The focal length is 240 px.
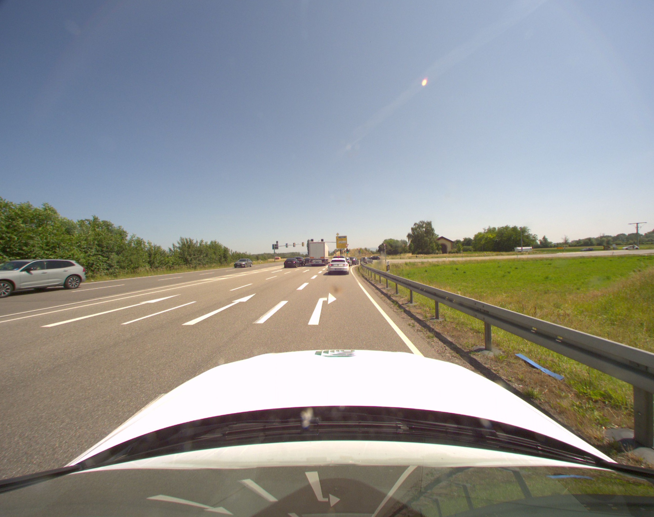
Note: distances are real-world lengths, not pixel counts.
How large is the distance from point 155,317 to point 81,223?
26.3m

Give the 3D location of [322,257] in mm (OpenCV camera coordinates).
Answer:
(-1450, 2, 39358)

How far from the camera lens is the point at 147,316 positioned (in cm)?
665

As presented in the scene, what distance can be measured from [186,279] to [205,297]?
35.2 feet

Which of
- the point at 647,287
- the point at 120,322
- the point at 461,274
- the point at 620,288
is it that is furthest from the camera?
the point at 461,274

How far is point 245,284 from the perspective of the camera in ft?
47.8

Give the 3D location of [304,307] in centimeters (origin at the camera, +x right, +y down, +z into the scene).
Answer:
(-83, 150, 743)

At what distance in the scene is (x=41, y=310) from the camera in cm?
788

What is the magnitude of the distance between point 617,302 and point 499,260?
57.7 m

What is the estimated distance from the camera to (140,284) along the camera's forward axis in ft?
50.9

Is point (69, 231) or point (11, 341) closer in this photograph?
point (11, 341)

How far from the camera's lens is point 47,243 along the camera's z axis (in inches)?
698

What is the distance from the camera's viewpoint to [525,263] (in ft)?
166

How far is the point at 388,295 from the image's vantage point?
9.51m

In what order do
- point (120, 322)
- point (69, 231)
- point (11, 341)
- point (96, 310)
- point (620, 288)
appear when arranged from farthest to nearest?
point (69, 231), point (620, 288), point (96, 310), point (120, 322), point (11, 341)

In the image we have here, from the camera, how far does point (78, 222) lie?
23.5 metres

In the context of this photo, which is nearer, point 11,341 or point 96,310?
point 11,341

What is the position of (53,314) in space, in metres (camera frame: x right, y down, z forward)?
(-8.18, 1.67, 7.19)

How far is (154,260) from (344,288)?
90.1 ft

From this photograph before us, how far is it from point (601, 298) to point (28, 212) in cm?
3398

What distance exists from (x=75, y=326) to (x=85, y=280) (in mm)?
11536

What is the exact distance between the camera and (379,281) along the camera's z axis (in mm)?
14948

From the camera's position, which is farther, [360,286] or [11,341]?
[360,286]
